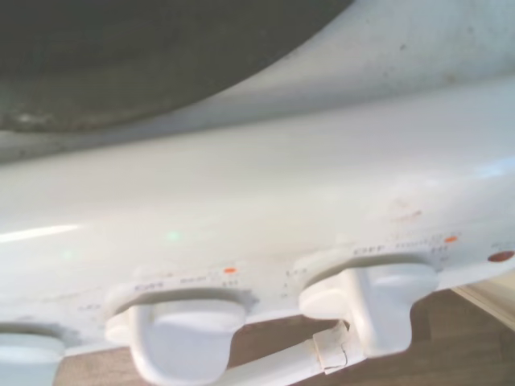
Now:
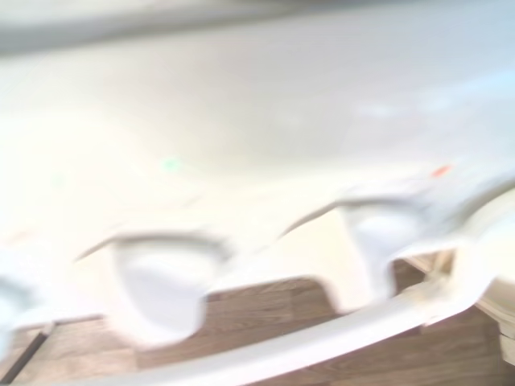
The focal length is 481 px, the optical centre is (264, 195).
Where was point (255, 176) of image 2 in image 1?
[26, 290]
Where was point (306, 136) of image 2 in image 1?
[48, 263]
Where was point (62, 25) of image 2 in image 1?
out of view
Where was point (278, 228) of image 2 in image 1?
[99, 315]
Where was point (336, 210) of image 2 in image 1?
[134, 306]
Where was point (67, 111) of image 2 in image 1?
out of view
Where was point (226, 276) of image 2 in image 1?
[77, 348]
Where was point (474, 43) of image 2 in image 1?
[184, 184]
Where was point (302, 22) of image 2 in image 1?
[18, 172]
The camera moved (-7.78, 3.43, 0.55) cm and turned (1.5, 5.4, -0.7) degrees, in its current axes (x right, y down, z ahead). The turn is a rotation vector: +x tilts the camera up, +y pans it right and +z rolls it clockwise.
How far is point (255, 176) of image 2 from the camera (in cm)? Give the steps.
In image 1: (26, 290)
Lens distortion: small
Without the rotation = (26, 290) rotated by (-1.5, -5.4, 0.7) degrees = (-36, 305)
Disparity in x = -36 - 255 = -291 px
Pixels from centre = -36 - 264 = -300 px
Depth = (focal length * move right - pixels from centre * move ahead) / disparity = (481 * (-7.78) - (-300) * 0.55) / (-291) = (-3742.18 - (-165)) / (-291) = -3577.18 / (-291) = 12.3 cm
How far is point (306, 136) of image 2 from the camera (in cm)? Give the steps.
In image 1: (48, 263)
Lens distortion: small
Without the rotation = (48, 263) rotated by (-1.5, -5.4, 0.7) degrees = (-11, 277)
Disparity in x = -11 - 306 = -317 px
Pixels from centre = -11 - 264 = -275 px
Depth = (focal length * move right - pixels from centre * move ahead) / disparity = (481 * (-7.78) - (-275) * 0.55) / (-317) = (-3742.18 - (-151.25)) / (-317) = -3590.93 / (-317) = 11.3 cm
